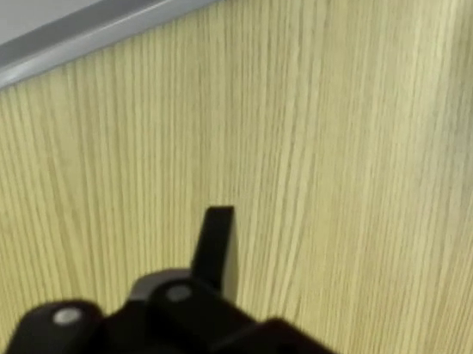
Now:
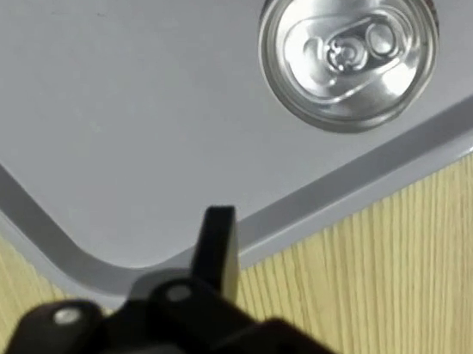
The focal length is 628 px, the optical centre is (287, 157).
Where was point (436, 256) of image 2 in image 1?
[176, 124]
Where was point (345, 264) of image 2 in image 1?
[89, 118]
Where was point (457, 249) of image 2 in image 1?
[195, 119]
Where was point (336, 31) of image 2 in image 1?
out of view
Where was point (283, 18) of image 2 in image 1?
out of view
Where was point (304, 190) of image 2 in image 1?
[45, 29]
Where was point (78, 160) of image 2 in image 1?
out of view
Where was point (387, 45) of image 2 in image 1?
out of view
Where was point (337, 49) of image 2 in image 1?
out of view
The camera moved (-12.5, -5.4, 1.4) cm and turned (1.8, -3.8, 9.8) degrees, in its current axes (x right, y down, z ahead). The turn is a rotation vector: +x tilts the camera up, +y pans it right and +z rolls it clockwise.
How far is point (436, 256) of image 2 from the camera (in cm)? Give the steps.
Same point in image 1: (176, 124)
Lens distortion: small
Corrected for the turn = (176, 124) rotated by (-1.8, 3.8, -9.8) degrees = (216, 160)
Disparity in x = 216 - 436 = -220 px
Pixels from centre = 216 - 287 = -71 px
Depth = (focal length × move right - pixels from centre × move ahead) / disparity = (628 × (-12.5) - (-71) × 1.4) / (-220) = (-7850 - (-99.4)) / (-220) = -7750.6 / (-220) = 35.2 cm
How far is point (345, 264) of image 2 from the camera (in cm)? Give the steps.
Same point in image 1: (89, 118)
Lens distortion: small
Corrected for the turn = (89, 118) rotated by (-1.8, 3.8, -9.8) degrees = (132, 168)
Disparity in x = 132 - 345 = -213 px
Pixels from centre = 132 - 287 = -155 px
Depth = (focal length × move right - pixels from centre × move ahead) / disparity = (628 × (-12.5) - (-155) × 1.4) / (-213) = (-7850 - (-217)) / (-213) = -7633 / (-213) = 35.8 cm
